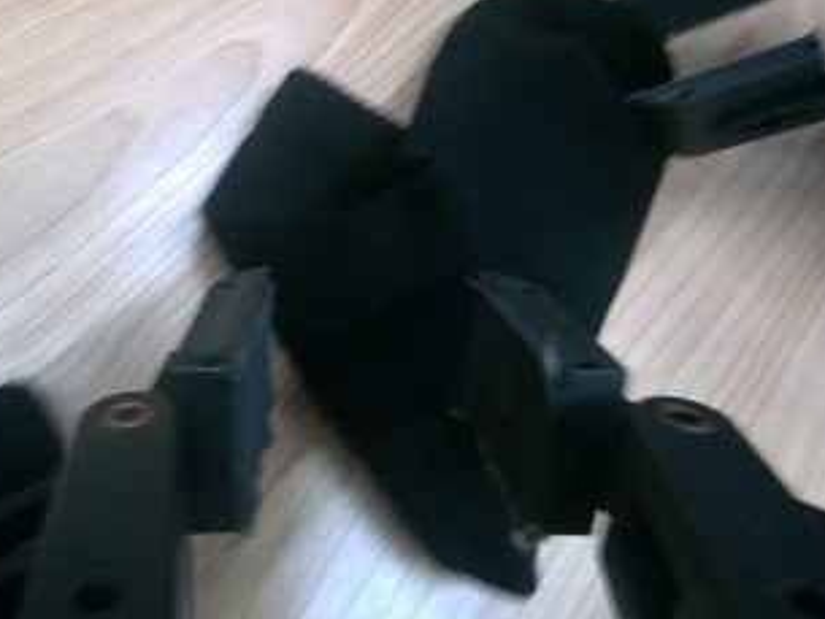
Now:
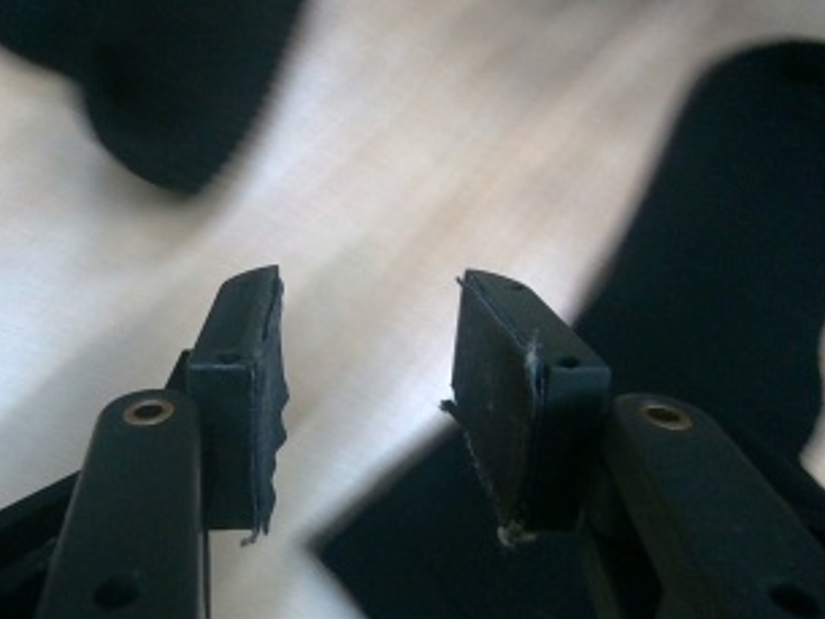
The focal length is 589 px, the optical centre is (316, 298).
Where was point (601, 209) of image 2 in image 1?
out of view
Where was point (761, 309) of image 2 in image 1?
out of view
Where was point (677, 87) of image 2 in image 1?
hidden
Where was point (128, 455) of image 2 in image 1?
on the gripper
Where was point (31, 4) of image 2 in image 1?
out of view
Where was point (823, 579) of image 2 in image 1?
on the gripper
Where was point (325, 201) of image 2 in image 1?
out of view
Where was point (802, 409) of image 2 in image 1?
out of view
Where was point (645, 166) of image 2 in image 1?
out of view
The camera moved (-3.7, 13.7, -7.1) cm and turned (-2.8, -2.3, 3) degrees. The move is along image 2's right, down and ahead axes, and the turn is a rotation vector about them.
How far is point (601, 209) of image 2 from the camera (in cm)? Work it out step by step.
In image 1: out of view, so can't triangulate
Estimated depth ≈ 19.1 cm
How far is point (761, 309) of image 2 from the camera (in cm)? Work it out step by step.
In image 1: out of view, so can't triangulate
Estimated depth ≈ 19.0 cm
